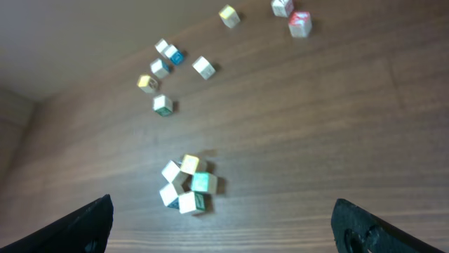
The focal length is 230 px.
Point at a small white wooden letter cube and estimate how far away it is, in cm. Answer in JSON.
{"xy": [192, 206], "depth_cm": 35.8}
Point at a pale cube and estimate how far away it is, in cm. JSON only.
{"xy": [205, 181], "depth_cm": 36.6}
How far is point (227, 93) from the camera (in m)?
0.460
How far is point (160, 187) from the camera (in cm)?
44.2
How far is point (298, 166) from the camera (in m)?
0.339
